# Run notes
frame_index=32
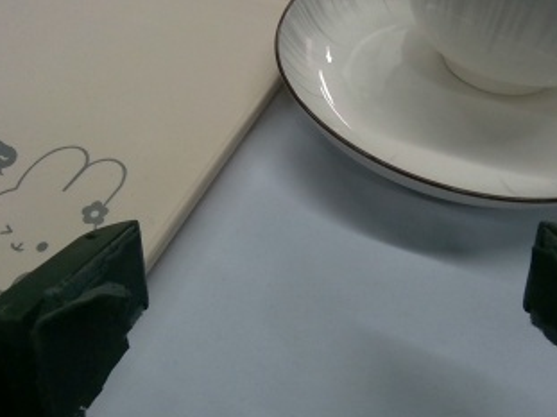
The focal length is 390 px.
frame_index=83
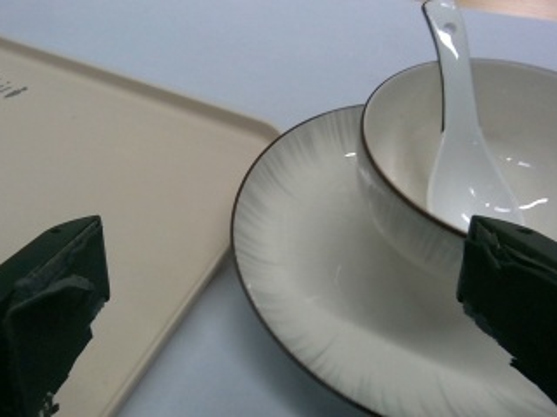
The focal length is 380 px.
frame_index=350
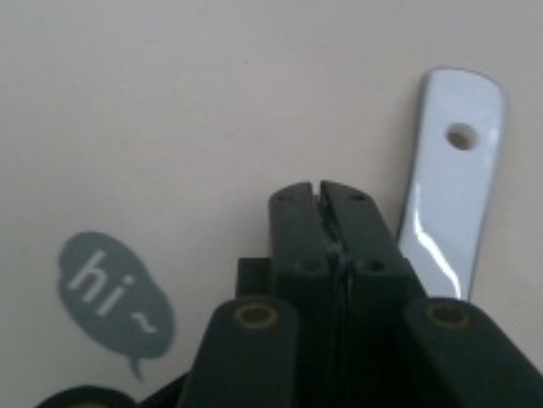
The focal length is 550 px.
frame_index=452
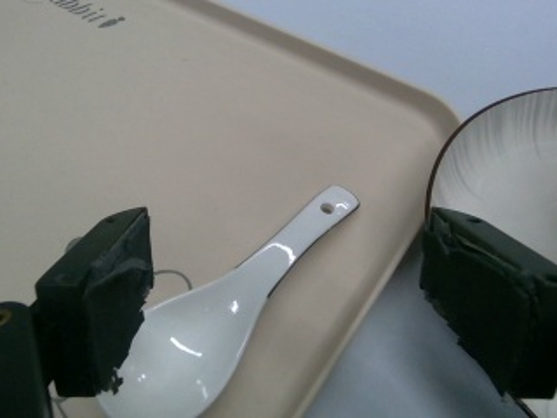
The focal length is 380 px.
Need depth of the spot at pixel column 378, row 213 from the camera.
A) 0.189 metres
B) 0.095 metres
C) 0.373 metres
A
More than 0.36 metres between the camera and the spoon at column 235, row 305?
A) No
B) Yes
A
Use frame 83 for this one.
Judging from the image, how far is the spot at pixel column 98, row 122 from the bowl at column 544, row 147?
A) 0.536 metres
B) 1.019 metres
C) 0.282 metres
C
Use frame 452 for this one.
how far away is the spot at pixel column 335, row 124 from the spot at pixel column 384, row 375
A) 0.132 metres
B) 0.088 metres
A
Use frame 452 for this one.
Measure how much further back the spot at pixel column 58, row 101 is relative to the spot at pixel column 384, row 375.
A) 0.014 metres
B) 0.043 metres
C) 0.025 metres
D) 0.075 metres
D
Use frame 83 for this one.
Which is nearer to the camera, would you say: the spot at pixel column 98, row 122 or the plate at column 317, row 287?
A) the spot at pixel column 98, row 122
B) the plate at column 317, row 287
B
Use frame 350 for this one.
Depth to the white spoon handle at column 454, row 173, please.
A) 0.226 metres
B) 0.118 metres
B
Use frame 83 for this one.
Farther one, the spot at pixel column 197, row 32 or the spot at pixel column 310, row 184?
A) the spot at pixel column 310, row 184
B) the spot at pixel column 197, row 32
B
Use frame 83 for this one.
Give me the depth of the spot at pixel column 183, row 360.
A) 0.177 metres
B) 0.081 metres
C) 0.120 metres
A
